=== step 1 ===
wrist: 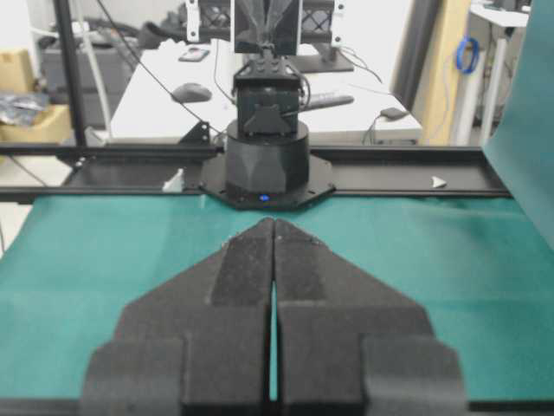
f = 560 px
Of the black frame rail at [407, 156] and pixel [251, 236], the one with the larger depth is the black frame rail at [407, 156].
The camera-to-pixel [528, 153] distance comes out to 745 mm.
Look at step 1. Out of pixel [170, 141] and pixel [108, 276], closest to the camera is pixel [108, 276].
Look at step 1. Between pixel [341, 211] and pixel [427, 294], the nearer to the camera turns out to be pixel [427, 294].
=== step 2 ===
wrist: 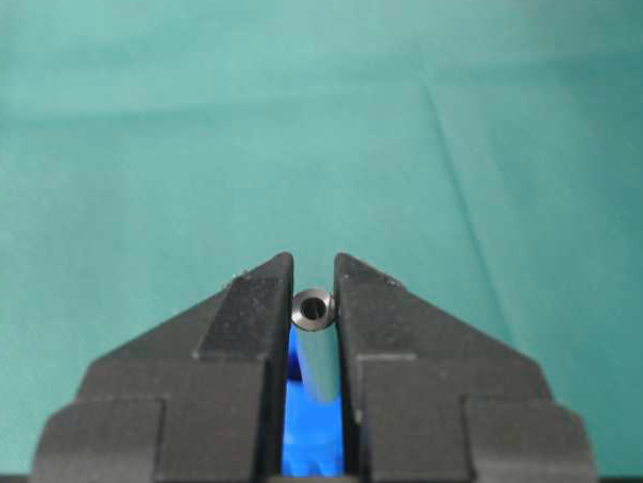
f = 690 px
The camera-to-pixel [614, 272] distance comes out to 290 mm.
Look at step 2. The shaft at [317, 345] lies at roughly 159 mm from the camera.
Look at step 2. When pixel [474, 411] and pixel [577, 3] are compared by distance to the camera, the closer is pixel [474, 411].
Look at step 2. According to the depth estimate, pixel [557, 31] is 373 mm from the camera.
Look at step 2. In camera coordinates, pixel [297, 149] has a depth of 327 mm.
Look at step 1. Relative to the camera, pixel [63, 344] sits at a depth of 543 mm.
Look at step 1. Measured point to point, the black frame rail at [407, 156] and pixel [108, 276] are 540 mm apart.
